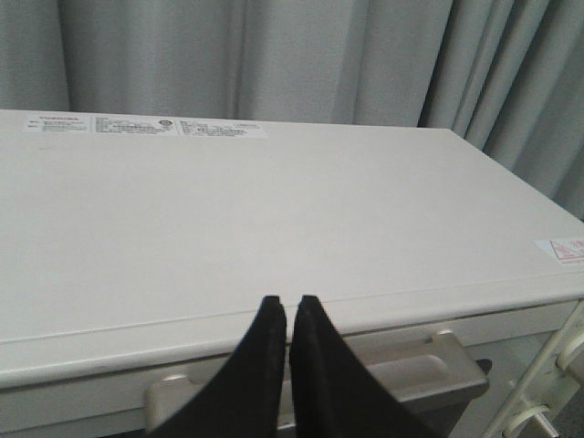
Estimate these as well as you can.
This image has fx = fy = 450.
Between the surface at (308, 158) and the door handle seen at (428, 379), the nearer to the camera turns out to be the door handle seen at (428, 379).
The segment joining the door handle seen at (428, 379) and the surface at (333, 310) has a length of 47 millimeters.
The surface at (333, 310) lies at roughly 184 millimeters from the camera.
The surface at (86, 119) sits 293 millimeters from the camera.
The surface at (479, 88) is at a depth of 560 millimeters.
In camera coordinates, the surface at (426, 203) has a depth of 284 millimeters.
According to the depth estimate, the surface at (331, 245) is 223 millimeters from the camera.
